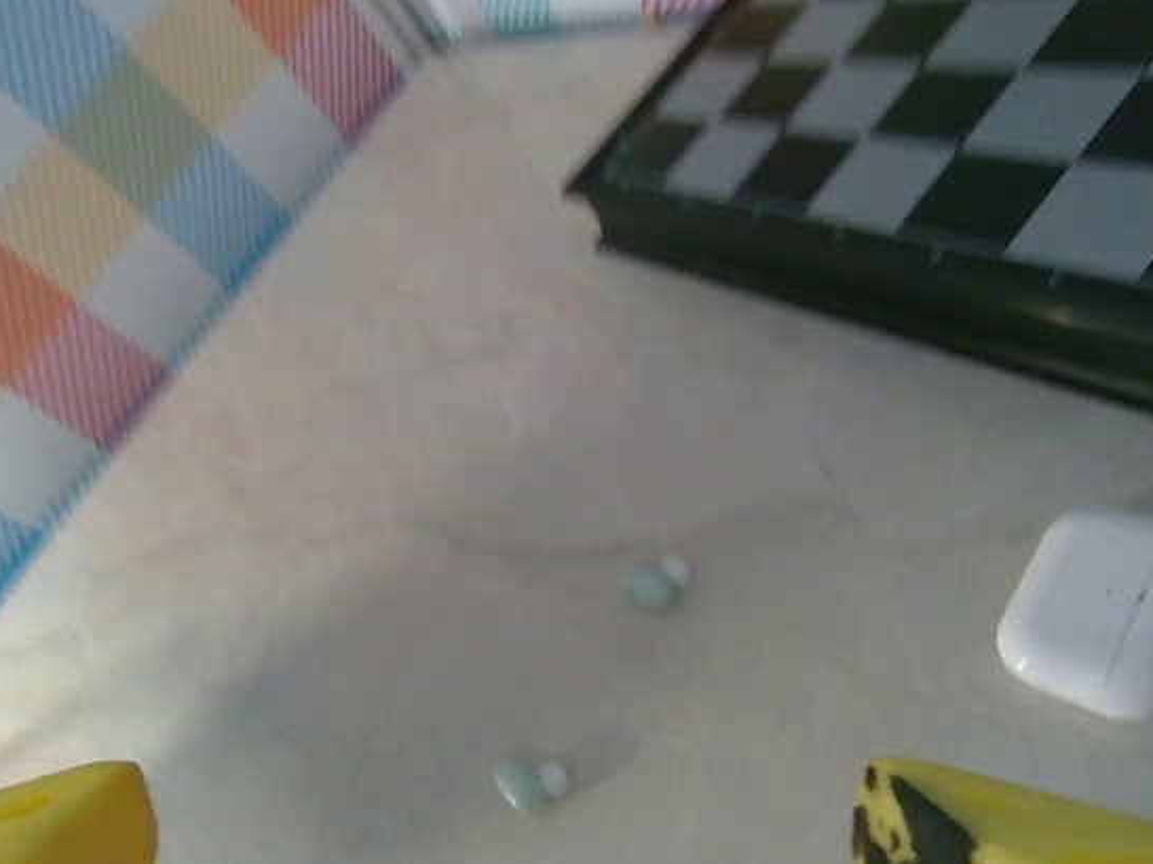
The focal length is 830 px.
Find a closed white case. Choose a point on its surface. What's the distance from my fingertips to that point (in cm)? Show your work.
Where the fingertips would meet: at (501, 804), depth ≈ 9.3 cm
Closed white case: at (1097, 611), depth ≈ 22.6 cm
Forward = object depth - fingertip depth = 22.6 - 9.3 = 13.3 cm
Right of the fingertips ≈ 16.6 cm
Down from the fingertips ≈ -0.2 cm
Distance = sqrt(forward^2 + right^2 + down^2) = sqrt(13.3^2 + 16.6^2 + (-0.2)^2) = 21.3 cm
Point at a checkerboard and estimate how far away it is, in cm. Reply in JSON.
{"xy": [921, 151], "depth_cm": 31.3}
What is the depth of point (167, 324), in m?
0.706
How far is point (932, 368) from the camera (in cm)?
31.2
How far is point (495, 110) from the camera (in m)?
0.600
